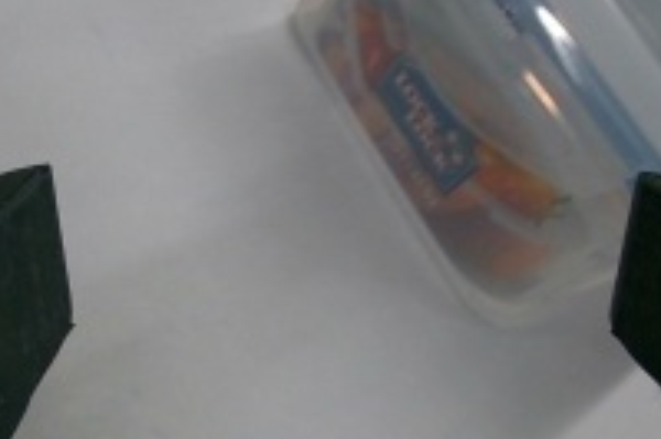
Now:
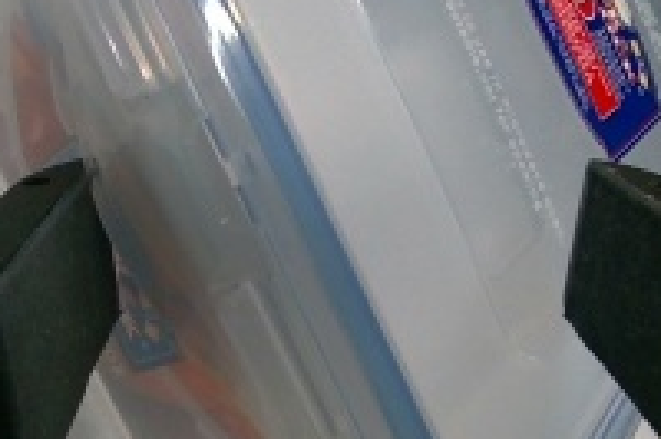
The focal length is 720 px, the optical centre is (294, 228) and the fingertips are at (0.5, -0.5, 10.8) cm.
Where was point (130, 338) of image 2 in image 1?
[441, 171]
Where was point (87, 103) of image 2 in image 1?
[412, 23]
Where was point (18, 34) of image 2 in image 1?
[359, 5]
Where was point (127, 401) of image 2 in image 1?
[440, 224]
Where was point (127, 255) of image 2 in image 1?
[439, 112]
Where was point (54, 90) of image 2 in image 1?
[387, 28]
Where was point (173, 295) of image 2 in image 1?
[473, 119]
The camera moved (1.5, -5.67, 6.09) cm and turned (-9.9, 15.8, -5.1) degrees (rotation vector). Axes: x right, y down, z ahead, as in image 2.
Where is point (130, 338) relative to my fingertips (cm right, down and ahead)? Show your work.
Same point in image 1: (441, 171)
Lens distortion: small
Without the rotation = (441, 171) rotated by (9.9, -15.8, 5.1) degrees = (252, 49)
Disparity in y = 49 - 338 = -289 px
Pixels from centre = 49 - 228 = -179 px
Depth = (focal length * move down - pixels from centre * move ahead) / disparity = (720 * (-5.67) - (-179) * 6.09) / (-289) = (-4082.4 - (-1090.11)) / (-289) = -2992.29 / (-289) = 10.4 cm
Right of the camera = (x - centre x) * depth / focal length = (130 - 294) * 10.4 / 720 = -2.4 cm
Down from the camera = (y - centre y) * depth / focal length = (338 - 228) * 10.4 / 720 = 1.6 cm
Offset = (right, down, depth) - fingertips = (-2.4, 1.6, 10.4) - (0.5, -0.5, 10.8) = (-2.9, 2.1, -0.4) cm
Between the fingers? no
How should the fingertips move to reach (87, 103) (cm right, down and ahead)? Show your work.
Same point in image 1: (412, 23)
Lens distortion: small
Without the rotation = (412, 23) rotated by (9.9, -15.8, 5.1) degrees = (238, -114)
Disparity in y = -114 - 103 = -217 px
Pixels from centre = -114 - 228 = -342 px
Depth = (focal length * move down - pixels from centre * move ahead) / disparity = (720 * (-5.67) - (-342) * 6.09) / (-217) = (-4082.4 - (-2082.78)) / (-217) = -1999.62 / (-217) = 9.2 cm
Right of the camera = (x - centre x) * depth / focal length = (87 - 294) * 9.2 / 720 = -2.6 cm
Down from the camera = (y - centre y) * depth / focal length = (103 - 228) * 9.2 / 720 = -1.6 cm
Offset = (right, down, depth) - fingertips = (-2.6, -1.6, 9.2) - (0.5, -0.5, 10.8) = (-3.1, -1.1, -1.6) cm
Between the fingers? maybe
